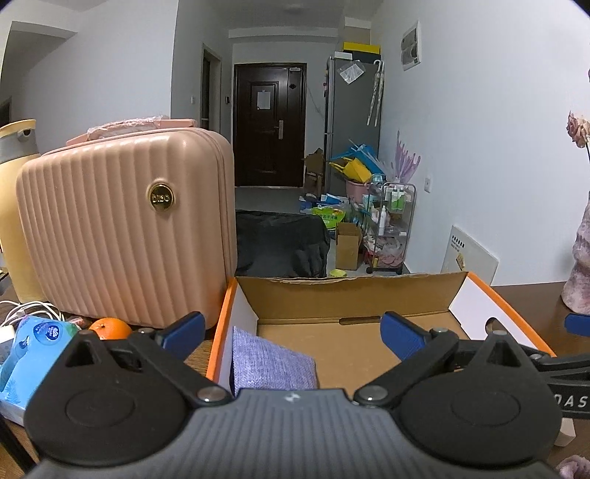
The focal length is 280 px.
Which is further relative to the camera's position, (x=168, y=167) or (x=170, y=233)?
(x=170, y=233)

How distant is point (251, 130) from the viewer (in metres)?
4.124

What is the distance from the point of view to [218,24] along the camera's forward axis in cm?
271.6

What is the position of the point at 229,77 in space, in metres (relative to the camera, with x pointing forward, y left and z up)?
(3.638, 1.005, 2.635)

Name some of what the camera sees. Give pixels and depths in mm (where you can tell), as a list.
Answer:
- orange fruit (111,328): 234 mm
- blue soft tissue pack (28,353)
- lilac woven fabric pouch (271,363): 221 mm
- ribbed pink hard-shell case (122,228): 239 mm

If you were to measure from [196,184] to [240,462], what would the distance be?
0.744 feet

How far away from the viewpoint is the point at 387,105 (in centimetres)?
225.3

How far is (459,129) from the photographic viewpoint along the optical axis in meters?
1.129

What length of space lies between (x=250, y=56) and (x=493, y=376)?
185.24 inches

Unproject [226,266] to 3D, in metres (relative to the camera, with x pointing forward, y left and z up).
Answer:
(0.316, 0.078, -0.024)

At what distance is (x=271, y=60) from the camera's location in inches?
142.40

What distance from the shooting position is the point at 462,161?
1140 millimetres

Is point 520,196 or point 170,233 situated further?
point 520,196

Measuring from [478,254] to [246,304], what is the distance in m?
1.105

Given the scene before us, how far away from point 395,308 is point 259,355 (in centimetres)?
20.5

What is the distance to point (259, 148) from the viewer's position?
13.930 feet

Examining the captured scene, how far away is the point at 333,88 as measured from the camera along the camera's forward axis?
7.744 feet

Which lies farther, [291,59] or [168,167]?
[291,59]
